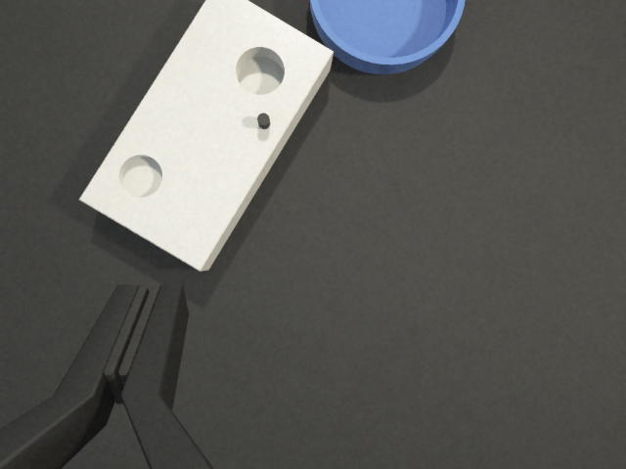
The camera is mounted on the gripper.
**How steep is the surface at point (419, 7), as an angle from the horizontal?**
0°

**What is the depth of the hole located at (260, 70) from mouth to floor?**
0.9 cm

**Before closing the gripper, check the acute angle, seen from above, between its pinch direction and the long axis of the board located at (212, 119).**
59°

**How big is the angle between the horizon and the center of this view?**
86°

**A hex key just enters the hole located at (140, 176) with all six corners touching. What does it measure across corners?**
1.7 cm

